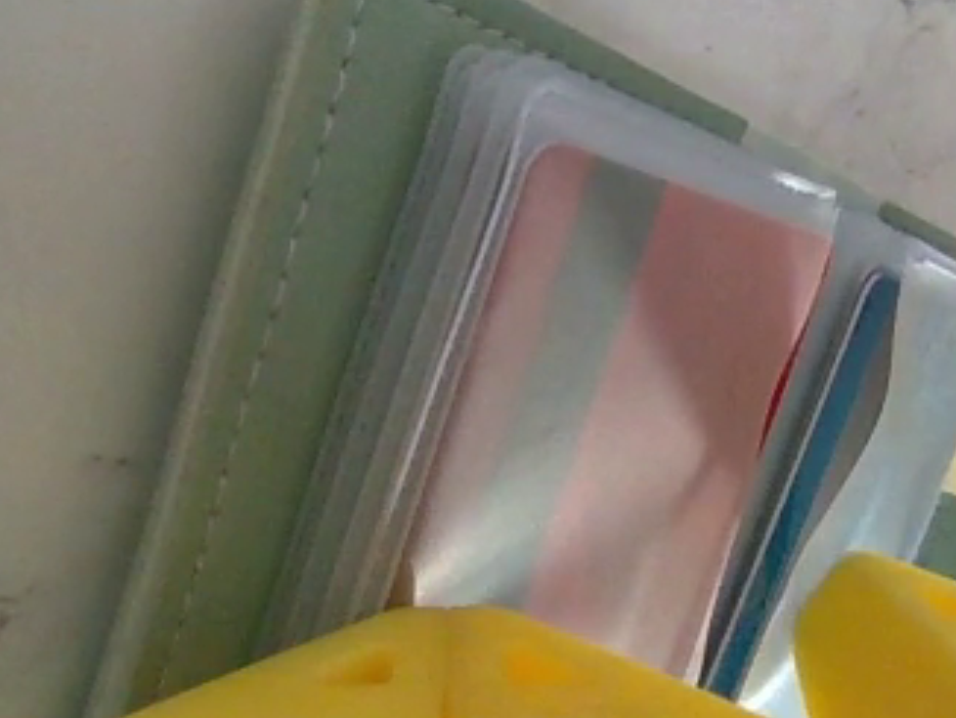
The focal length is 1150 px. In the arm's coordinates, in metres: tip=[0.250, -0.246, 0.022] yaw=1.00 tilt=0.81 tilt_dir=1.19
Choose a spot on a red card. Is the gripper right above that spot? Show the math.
Red card: at (629, 408)
Going straight down, the gripper lands at: (333, 596)
Offset right in the image ≈ 0.024 m
Offset up in the image ≈ 0.017 m
Image right, in the arm's axes = (cos(yaw), sin(yaw)) = (cos(1.00), sin(1.00)) = (0.540, 0.841)
Image up, in the arm's axes = (-sin(yaw), cos(yaw)) = (-0.841, 0.540)
Move = offset right × image right + offset up × image up = 0.024 × (0.540, 0.841) + 0.017 × (-0.841, 0.540) = (-0.001, 0.029) m
Goal = tip + move = (0.250, -0.246) + (-0.001, 0.029) = (0.249, -0.217) m
Length of the move = √((-0.001)² + 0.029²) = 0.029 m
Lined up (within 0.02 m)? 0.029 ≥ 0.02, so no
